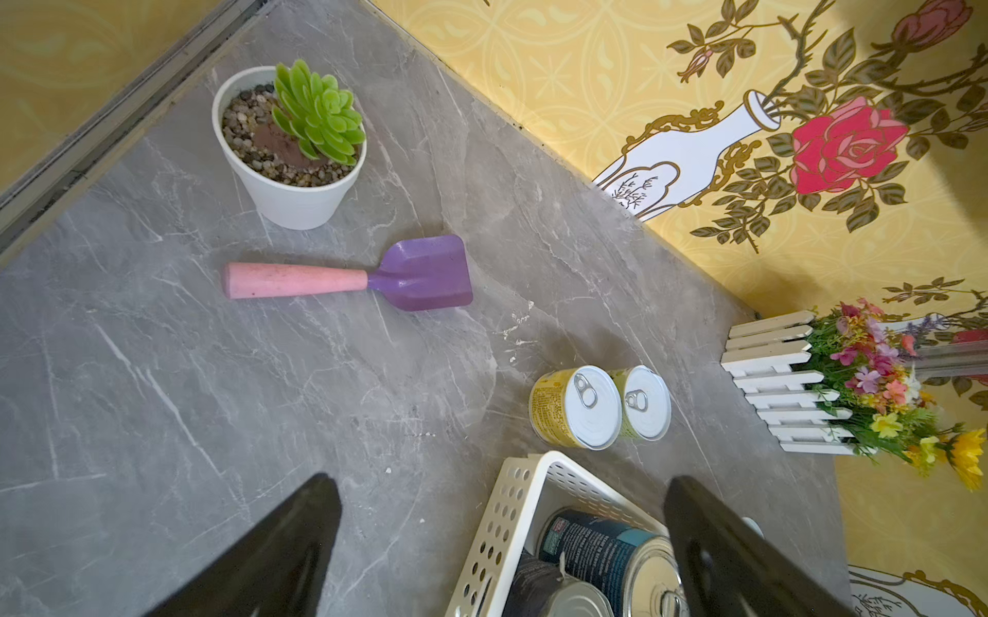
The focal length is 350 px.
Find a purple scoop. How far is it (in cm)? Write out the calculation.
Pixel: (420, 277)
Edges: (368, 280), (468, 268)
Span in the image = √((468 − 368)² + (280 − 268)²) = 101 px
Real span ≈ 9.8 cm
Depth = focal length × real span ÷ span in the image = 350 × 9.8 ÷ 101 = 34.0 cm
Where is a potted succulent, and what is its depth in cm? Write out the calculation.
Pixel: (286, 119)
Edges: (234, 169), (358, 113)
Span in the image = √((358 − 234)² + (169 − 113)²) = 136 px
Real span ≈ 8.7 cm
Depth = focal length × real span ÷ span in the image = 350 × 8.7 ÷ 136 = 22.4 cm
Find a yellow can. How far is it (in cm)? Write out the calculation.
Pixel: (574, 399)
Edges: (529, 401), (621, 410)
Span in the image = √((621 − 529)² + (410 − 401)²) = 92 px
Real span ≈ 9.4 cm
Depth = focal length × real span ÷ span in the image = 350 × 9.4 ÷ 92 = 35.8 cm
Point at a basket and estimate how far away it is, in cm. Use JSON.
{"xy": [530, 478], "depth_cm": 27.1}
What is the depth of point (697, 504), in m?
0.082
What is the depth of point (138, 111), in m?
0.305
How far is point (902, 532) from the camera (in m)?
0.623
